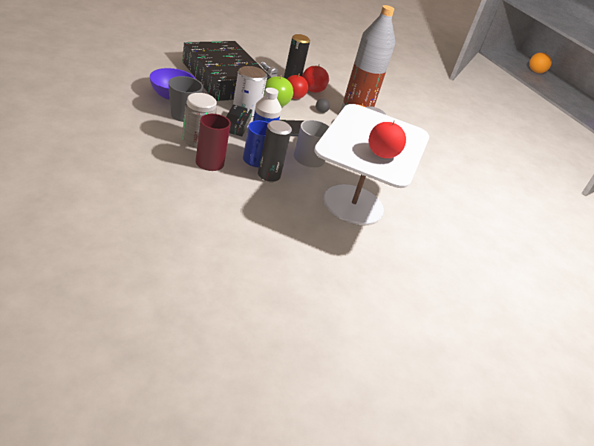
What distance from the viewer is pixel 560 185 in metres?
1.559

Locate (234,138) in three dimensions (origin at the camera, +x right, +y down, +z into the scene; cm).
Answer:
(-15.3, -20.6, 139.5)

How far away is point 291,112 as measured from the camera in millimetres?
1555

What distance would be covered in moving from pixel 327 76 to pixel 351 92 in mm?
141

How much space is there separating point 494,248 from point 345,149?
425 millimetres

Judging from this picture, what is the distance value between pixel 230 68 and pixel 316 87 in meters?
0.255

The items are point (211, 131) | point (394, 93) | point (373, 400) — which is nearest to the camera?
point (373, 400)

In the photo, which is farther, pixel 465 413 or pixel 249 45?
pixel 249 45

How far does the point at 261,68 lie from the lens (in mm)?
1588

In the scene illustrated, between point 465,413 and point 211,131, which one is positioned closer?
point 465,413

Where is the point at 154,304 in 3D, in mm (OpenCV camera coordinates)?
(-238, 135, 952)

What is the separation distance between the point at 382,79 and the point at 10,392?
1.136 meters

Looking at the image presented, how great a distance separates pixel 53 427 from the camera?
758 millimetres

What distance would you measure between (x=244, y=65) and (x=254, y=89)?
18.0 centimetres

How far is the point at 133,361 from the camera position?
2.822 ft

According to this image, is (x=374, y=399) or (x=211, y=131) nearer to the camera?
(x=374, y=399)

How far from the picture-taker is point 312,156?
134.9 cm

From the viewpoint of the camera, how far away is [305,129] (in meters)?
1.381

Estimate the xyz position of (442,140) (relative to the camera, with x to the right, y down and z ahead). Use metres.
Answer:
(0.411, -0.234, 1.617)

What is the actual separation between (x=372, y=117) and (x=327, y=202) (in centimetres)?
21.2

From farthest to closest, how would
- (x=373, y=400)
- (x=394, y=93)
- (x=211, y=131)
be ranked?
(x=394, y=93) → (x=211, y=131) → (x=373, y=400)

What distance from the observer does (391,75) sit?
1893 mm

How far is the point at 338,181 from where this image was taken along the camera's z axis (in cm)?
134.8
